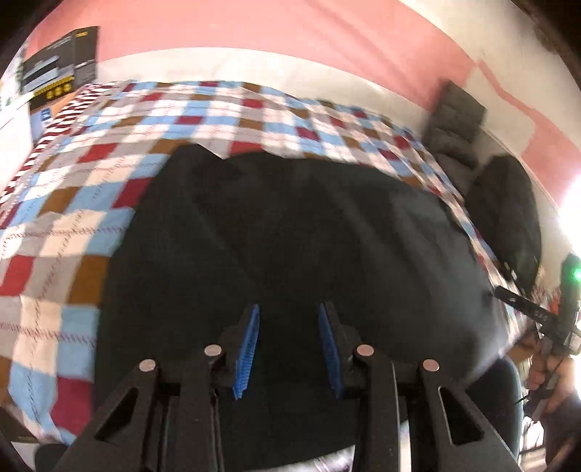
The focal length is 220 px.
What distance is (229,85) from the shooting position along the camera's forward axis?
1.983ft

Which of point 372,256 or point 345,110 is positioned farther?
point 345,110

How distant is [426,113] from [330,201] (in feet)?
3.533

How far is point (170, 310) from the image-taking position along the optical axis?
5.61 inches

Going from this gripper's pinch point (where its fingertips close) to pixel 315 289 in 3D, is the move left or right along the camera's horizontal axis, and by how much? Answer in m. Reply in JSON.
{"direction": "right", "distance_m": 0.023}

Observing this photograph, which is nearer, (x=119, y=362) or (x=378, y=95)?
(x=119, y=362)

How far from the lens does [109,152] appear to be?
302 millimetres

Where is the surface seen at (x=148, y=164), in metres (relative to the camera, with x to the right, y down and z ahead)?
(-0.237, -0.147, 0.313)

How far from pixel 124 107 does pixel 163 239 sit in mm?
567

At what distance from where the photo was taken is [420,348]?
6.07 inches

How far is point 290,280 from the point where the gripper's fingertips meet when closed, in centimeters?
4.7

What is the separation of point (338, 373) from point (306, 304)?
96 millimetres

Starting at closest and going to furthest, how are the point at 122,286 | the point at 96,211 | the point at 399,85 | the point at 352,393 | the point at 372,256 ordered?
1. the point at 352,393
2. the point at 122,286
3. the point at 372,256
4. the point at 96,211
5. the point at 399,85

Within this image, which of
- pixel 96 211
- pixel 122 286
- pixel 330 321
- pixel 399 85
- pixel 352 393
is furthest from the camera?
pixel 399 85

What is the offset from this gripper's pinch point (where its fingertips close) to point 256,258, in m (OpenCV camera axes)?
(-0.024, -0.027, 0.052)

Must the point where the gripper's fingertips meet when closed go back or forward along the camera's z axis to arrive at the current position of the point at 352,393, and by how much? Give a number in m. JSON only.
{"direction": "back", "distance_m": 0.067}

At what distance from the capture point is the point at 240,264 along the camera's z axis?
0.177 metres

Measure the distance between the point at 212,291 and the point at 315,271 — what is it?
8.4 cm

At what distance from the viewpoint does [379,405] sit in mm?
49

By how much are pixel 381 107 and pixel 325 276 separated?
0.988 metres

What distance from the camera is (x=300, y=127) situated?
562 millimetres

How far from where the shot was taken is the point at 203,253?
0.173m

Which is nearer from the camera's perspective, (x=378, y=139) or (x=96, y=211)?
(x=96, y=211)

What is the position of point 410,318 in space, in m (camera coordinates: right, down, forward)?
(0.109, 0.061, 0.169)

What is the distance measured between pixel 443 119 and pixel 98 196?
129.1 centimetres

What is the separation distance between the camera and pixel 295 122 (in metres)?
0.573

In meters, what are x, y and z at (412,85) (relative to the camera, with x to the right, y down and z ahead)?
(0.573, -0.743, 0.689)
